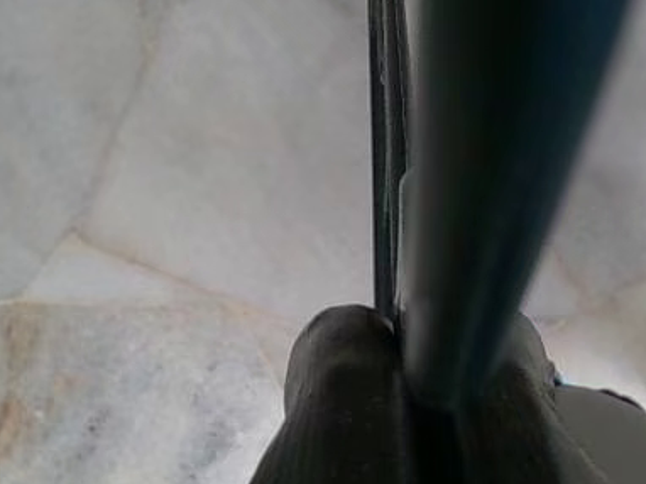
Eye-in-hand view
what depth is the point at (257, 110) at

~0.656 m.

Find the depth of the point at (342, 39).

~0.646 m.

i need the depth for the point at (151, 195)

~0.670 m.

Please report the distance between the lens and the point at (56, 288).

~0.689 m.

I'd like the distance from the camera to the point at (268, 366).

~0.660 m.

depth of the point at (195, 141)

~0.664 m.

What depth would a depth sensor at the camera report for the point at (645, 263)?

~0.611 m.

